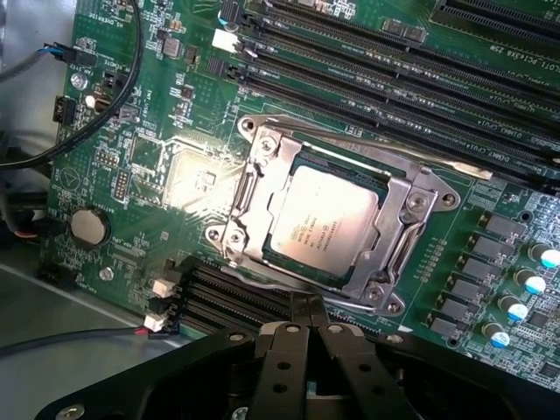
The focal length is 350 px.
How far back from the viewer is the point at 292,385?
0.078 metres

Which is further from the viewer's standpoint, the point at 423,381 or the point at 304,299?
the point at 304,299

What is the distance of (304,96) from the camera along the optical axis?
14.7cm

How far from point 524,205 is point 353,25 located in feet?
0.336

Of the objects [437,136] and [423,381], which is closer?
[423,381]

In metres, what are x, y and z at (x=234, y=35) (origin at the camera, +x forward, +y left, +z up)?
(0.133, 0.017, 0.069)

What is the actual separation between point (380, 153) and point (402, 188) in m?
0.018

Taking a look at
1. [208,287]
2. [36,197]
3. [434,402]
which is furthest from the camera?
[36,197]

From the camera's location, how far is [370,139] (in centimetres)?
14.6

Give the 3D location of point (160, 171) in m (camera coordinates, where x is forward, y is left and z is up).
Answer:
(0.171, 0.059, 0.021)

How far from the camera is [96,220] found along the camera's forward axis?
178 millimetres

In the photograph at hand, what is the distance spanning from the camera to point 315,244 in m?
0.156

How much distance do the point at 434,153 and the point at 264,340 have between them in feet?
0.331

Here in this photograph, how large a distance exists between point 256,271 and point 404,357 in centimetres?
8.9

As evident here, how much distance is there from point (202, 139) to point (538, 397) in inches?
5.85

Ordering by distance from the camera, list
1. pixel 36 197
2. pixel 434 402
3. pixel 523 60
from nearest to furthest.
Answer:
pixel 434 402 → pixel 523 60 → pixel 36 197

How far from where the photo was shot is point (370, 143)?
0.145 meters

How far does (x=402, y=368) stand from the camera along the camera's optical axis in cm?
9.8

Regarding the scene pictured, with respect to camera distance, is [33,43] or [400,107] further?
[33,43]

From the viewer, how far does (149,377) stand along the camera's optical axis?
3.25 inches

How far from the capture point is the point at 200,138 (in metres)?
0.163

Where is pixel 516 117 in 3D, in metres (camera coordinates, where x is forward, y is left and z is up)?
(0.134, -0.093, 0.038)

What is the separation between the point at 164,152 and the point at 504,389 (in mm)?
157
